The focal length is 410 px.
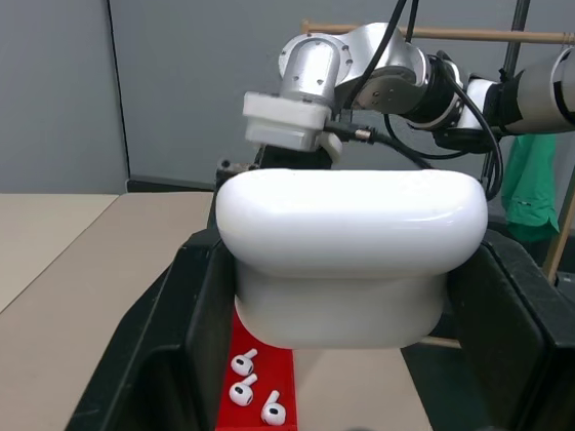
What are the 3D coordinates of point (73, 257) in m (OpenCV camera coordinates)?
(-0.261, 0.051, 0.498)

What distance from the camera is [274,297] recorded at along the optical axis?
3.38 inches

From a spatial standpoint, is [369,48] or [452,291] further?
[369,48]

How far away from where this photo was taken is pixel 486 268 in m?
0.07

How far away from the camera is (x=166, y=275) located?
75 millimetres

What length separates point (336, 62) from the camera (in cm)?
29.9

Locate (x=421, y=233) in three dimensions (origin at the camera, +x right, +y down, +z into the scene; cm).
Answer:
(2.4, 0.3, 7.1)

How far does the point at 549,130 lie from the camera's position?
33.5 centimetres

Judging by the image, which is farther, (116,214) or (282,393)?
(116,214)

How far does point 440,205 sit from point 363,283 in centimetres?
2.3

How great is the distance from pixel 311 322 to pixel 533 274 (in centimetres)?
4.4

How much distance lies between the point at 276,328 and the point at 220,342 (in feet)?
0.05

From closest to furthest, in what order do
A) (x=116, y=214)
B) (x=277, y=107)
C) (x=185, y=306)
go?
(x=185, y=306)
(x=277, y=107)
(x=116, y=214)

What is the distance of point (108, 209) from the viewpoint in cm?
63.5

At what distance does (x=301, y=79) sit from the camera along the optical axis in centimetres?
28.4

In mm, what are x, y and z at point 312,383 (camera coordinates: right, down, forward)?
(19, 128, 306)

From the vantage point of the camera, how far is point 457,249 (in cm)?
7.2

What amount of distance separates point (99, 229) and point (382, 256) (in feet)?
1.88

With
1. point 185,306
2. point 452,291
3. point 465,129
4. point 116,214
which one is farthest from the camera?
point 116,214

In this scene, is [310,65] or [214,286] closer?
[214,286]

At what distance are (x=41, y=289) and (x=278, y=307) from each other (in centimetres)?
43.6

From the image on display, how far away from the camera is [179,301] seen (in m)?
0.07

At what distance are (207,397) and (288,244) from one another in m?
0.03
